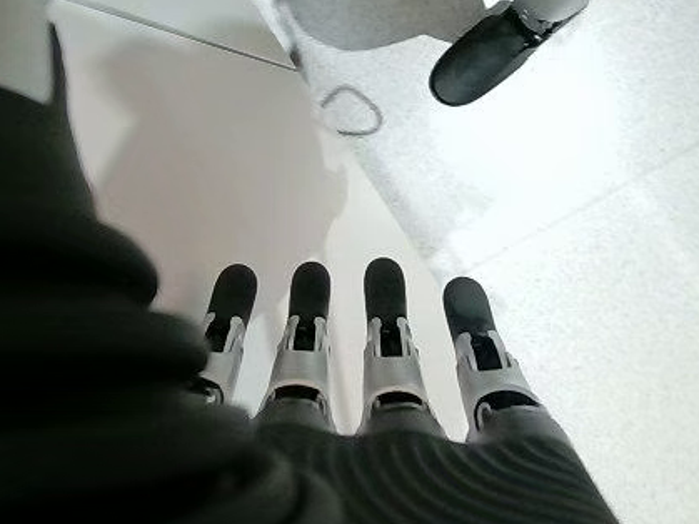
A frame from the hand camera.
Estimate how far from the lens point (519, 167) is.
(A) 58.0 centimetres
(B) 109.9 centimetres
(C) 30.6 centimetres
A
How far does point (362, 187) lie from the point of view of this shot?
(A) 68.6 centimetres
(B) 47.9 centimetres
B
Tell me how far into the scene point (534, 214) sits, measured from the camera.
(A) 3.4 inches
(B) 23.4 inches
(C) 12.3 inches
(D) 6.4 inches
B
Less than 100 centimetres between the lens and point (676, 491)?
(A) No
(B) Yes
B
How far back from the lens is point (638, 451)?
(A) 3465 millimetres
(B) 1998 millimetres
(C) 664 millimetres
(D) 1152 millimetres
C
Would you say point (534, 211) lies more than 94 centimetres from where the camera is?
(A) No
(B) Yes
A
